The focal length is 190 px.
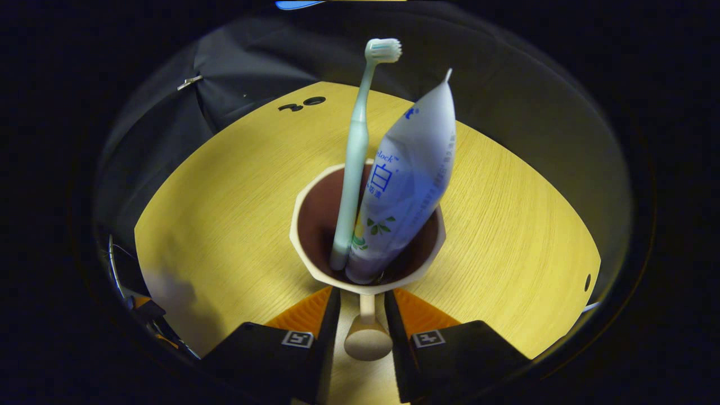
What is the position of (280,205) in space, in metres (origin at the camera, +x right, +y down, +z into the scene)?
(-0.104, -0.004, 0.220)

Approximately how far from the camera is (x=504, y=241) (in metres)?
0.182

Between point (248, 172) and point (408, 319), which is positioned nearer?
point (408, 319)

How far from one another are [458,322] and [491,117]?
373 mm

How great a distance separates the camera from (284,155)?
268 mm

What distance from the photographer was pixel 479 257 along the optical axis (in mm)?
175

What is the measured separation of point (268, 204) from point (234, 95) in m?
0.631

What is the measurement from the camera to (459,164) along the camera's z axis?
0.246 m

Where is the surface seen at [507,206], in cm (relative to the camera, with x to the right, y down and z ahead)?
(21.9, -0.1, 20.6)

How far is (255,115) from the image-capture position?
1.186 ft

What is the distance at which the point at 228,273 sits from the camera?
172 mm

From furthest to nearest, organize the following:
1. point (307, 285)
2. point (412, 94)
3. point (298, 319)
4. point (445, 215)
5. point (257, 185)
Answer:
point (412, 94), point (257, 185), point (445, 215), point (307, 285), point (298, 319)

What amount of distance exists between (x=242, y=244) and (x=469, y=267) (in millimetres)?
279

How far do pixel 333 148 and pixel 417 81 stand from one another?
0.824ft

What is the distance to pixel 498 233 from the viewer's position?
187 mm

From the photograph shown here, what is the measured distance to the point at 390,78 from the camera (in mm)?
309

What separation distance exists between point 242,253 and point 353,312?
0.509 feet

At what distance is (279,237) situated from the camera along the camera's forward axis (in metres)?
0.197

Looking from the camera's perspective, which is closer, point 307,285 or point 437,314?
point 437,314

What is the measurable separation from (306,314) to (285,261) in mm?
105

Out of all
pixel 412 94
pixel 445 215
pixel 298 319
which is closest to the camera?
pixel 298 319

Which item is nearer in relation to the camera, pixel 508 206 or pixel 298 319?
pixel 298 319

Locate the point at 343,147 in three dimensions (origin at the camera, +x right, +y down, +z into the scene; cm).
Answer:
(-2.7, -10.8, 27.0)
